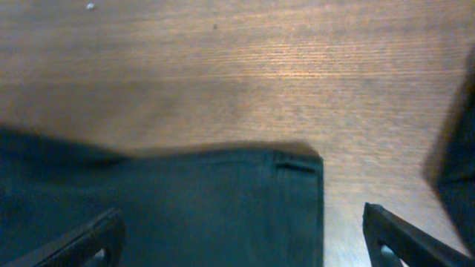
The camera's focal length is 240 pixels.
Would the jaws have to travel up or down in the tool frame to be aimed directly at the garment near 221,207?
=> Shift down.
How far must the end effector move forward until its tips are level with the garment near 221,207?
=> Close to 0.087 m.
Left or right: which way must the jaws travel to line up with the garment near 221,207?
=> From what I can see, left.
